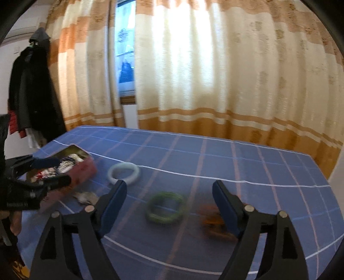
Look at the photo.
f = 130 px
What's farther from the viewpoint: the spot at pixel 87,140 or the spot at pixel 275,130? Tell me briefly.
The spot at pixel 275,130.

What's farther from the viewpoint: the spot at pixel 216,187 or the spot at pixel 145,252? Tell me briefly.
The spot at pixel 145,252.

What's farther from the viewpoint: the spot at pixel 104,240 or the spot at pixel 171,57? Tell me briefly.
The spot at pixel 171,57.

Range to the spot at pixel 266,104? Tell me briefly.
The spot at pixel 266,104 sits about 53.8 cm away.

how far apart the spot at pixel 171,57 and the spot at pixel 87,140
Tell me briefly.
About 59.4 cm apart.

How far does the spot at pixel 145,252 sit from the spot at pixel 275,130? Tell me briefly.
I get 88.8 cm.

